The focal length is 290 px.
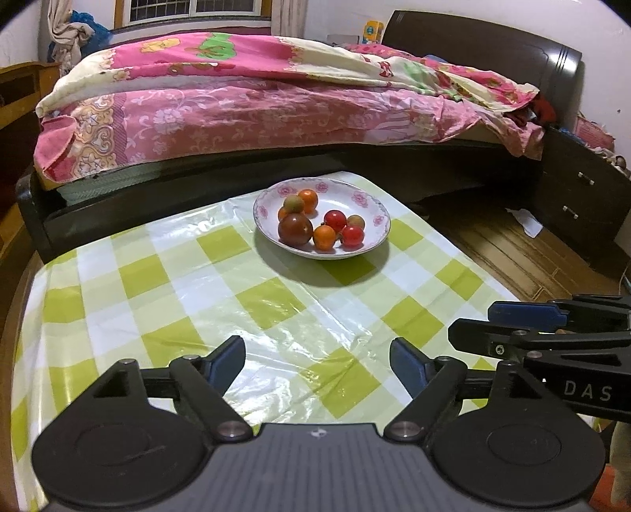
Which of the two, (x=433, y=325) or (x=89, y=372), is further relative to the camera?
(x=433, y=325)

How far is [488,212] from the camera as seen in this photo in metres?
1.127

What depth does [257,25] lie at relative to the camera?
2.026m

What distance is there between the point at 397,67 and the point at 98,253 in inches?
29.22

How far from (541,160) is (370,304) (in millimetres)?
1394

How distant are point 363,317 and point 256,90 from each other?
37.0 cm

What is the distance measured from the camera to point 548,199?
1.082m

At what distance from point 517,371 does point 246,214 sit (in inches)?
15.23

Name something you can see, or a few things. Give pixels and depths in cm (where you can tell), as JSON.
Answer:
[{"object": "pink quilt", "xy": [256, 102], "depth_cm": 38.3}, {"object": "dark nightstand", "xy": [580, 205]}, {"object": "green-checked table", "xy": [158, 299], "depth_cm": 28.2}, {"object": "white floral bowl", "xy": [375, 221], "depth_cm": 40.2}, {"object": "dark plum", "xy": [295, 229], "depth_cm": 33.9}]

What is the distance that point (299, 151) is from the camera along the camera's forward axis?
46.3 centimetres

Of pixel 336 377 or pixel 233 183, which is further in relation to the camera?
pixel 233 183

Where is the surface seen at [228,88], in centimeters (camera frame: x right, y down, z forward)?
(-13.4, -27.6, 36.1)

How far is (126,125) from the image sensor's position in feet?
0.975

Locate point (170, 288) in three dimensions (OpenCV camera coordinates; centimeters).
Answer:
(-16.3, 1.7, 29.7)

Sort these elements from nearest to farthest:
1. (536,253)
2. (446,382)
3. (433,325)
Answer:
1. (446,382)
2. (433,325)
3. (536,253)

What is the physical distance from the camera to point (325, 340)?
28.1 cm

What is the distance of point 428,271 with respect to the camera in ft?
1.201

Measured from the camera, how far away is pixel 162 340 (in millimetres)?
249
